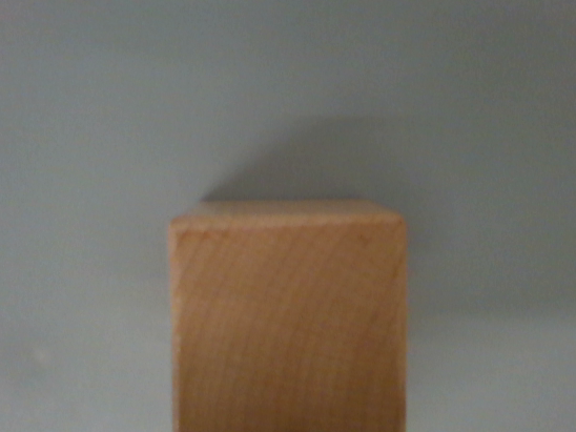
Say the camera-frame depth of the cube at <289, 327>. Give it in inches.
About 4.5 inches from the camera.
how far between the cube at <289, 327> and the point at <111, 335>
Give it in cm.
Best guess: 6.4 centimeters.
